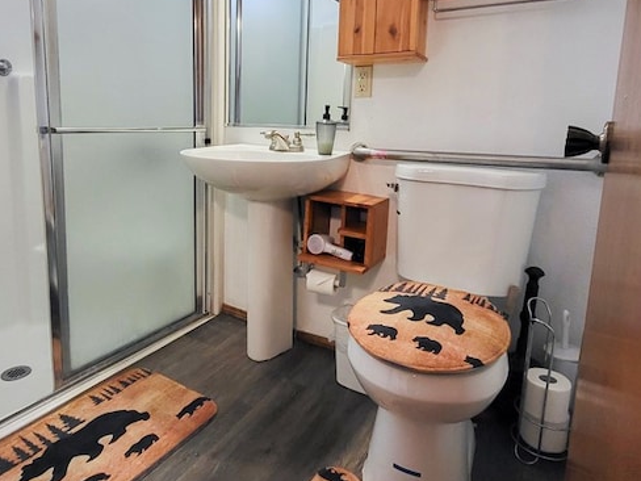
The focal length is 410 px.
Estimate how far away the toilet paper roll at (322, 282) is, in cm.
157.6
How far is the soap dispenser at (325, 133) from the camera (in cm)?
154.2
